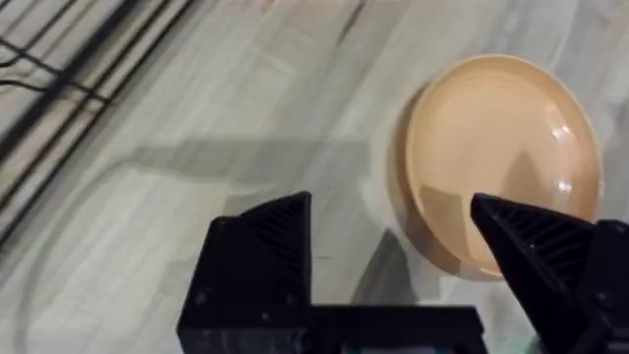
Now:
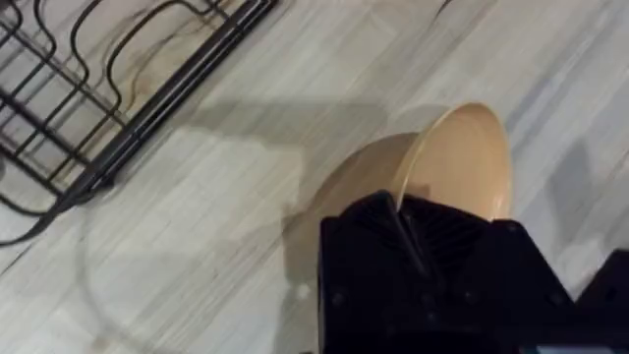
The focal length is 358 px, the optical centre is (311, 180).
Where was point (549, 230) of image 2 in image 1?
hidden
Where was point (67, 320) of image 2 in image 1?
out of view
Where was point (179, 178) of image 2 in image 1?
[52, 296]
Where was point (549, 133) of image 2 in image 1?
[486, 147]
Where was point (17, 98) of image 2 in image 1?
out of view
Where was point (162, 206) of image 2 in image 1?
[34, 338]
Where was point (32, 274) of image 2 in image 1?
out of view
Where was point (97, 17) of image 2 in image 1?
out of view
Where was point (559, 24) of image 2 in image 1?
[469, 32]
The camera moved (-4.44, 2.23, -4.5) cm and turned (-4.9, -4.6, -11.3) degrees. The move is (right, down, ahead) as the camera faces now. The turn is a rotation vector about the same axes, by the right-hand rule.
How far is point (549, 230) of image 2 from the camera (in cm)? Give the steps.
Same point in image 1: hidden, so can't triangulate
Depth by eye ≈ 32.7 cm
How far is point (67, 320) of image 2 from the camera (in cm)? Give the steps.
Same point in image 1: out of view, so can't triangulate
Depth by eye ≈ 26.0 cm
